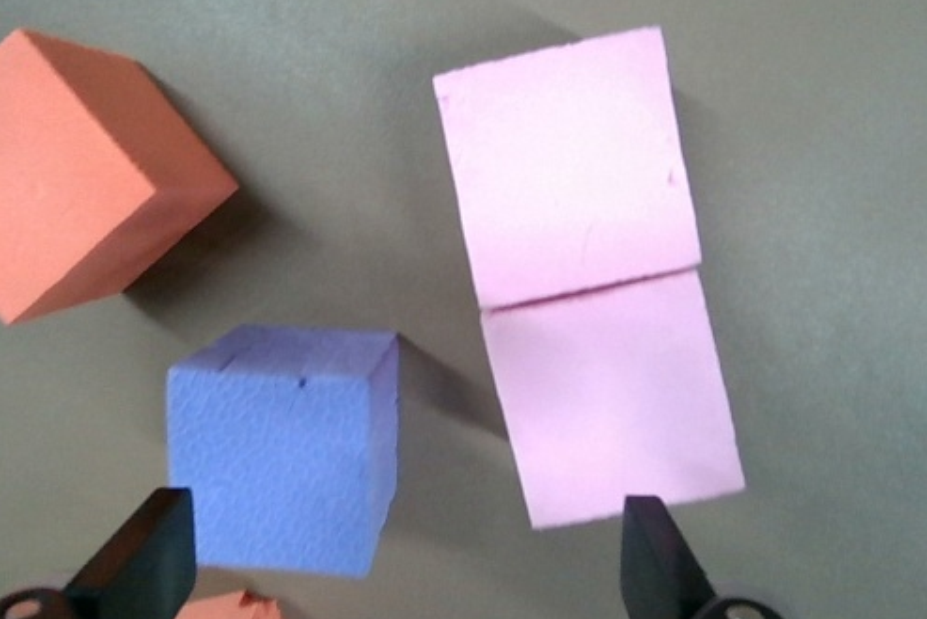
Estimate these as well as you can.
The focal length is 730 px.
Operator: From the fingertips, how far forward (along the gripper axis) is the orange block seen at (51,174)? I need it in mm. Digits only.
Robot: 46
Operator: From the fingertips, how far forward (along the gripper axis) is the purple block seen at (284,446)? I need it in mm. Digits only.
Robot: 43
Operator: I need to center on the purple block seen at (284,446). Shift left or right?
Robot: left
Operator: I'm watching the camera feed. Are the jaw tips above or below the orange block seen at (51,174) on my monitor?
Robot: below
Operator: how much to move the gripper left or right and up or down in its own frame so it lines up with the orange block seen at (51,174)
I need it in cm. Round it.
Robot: left: 10; up: 8
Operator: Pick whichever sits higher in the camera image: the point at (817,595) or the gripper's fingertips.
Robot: the gripper's fingertips
